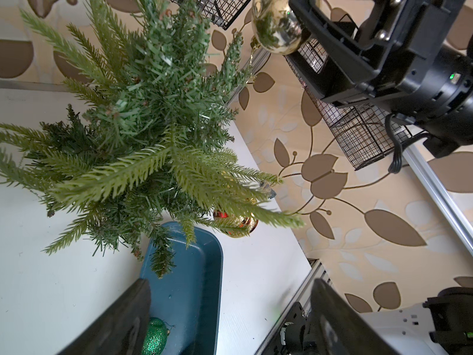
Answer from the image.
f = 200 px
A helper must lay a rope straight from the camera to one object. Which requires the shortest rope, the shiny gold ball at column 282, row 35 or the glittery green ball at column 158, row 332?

The shiny gold ball

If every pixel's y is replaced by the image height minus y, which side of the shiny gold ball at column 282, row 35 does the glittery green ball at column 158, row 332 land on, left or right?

Left

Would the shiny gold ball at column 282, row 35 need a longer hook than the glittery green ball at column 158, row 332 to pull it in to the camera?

No

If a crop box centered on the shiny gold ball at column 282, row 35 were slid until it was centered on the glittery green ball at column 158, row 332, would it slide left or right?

Left

